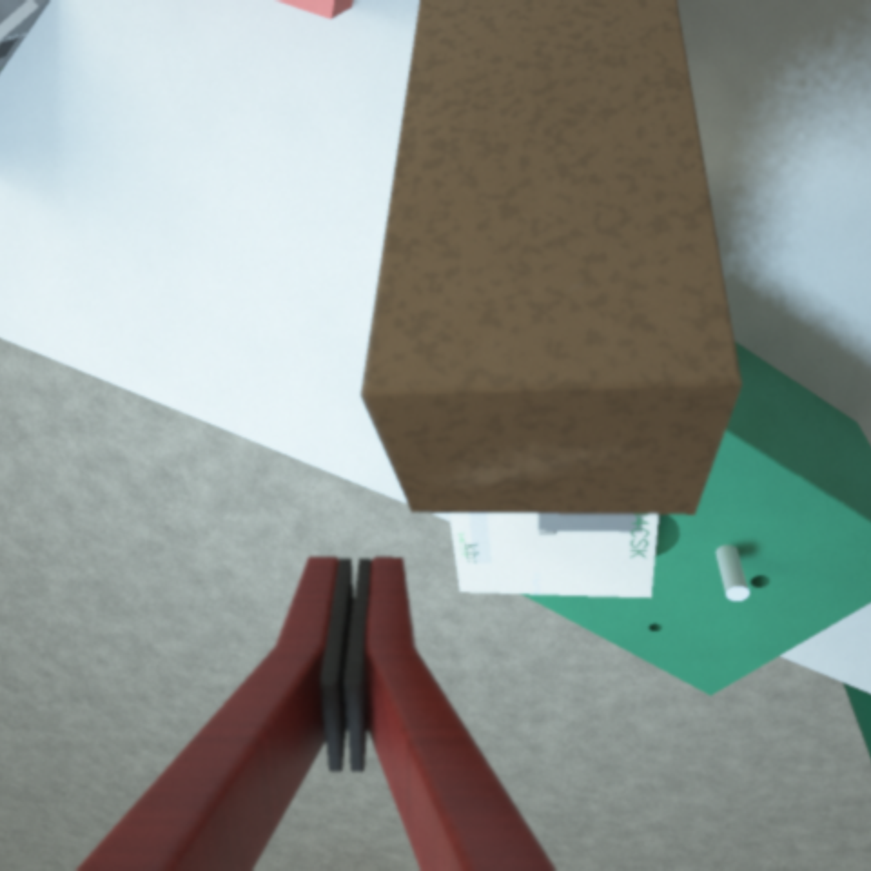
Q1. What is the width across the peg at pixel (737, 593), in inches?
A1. Roughly 0.2 inches

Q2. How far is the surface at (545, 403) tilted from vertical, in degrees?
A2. Roughly 67°

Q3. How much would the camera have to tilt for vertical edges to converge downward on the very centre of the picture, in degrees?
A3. Roughly 37°

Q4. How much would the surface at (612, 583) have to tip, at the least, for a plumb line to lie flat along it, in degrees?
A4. Roughly 90°

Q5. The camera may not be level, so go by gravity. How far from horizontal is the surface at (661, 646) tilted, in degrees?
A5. Roughly 0°

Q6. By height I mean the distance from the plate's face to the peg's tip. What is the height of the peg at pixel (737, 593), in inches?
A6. Roughly 0.6 inches

